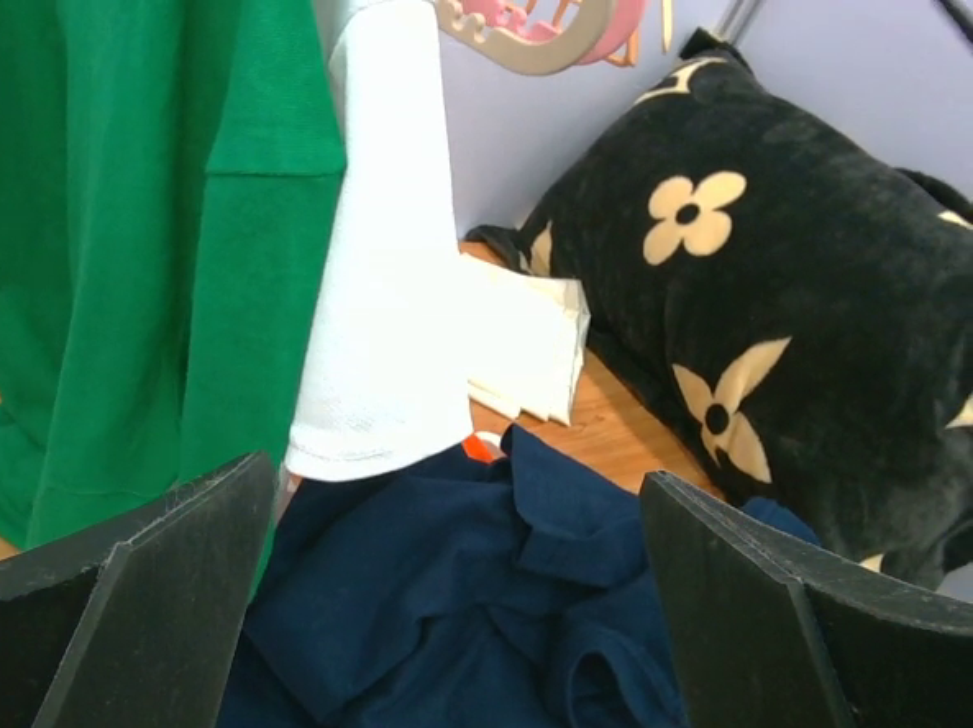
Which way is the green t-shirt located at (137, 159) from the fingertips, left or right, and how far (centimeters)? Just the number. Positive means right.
-10.3
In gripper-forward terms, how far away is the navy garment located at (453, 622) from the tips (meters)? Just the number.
0.028
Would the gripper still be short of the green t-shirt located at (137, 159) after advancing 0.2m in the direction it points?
Nope.
